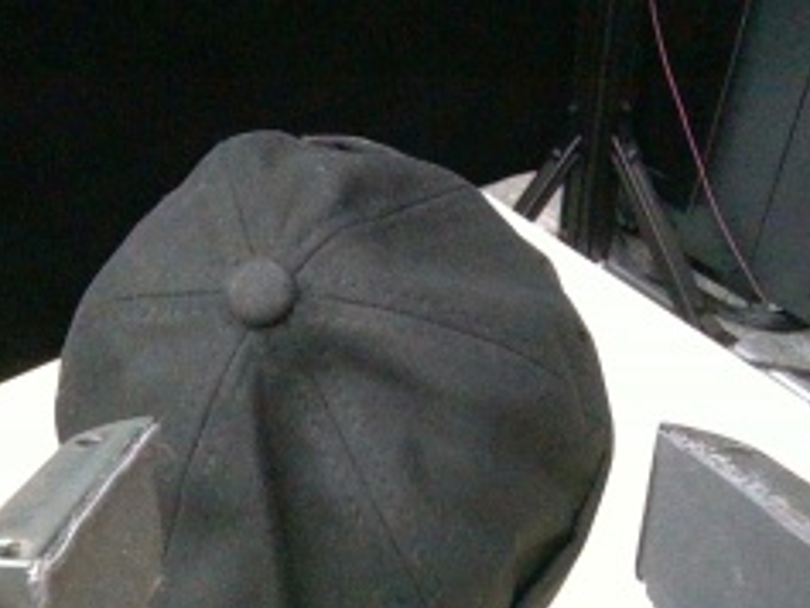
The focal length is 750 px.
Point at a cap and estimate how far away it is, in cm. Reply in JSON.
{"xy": [340, 449], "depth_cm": 17.7}
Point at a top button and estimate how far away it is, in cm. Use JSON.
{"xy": [264, 288], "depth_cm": 16.9}
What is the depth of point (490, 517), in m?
0.185
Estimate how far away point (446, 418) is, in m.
0.178
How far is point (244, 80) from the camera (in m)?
1.131
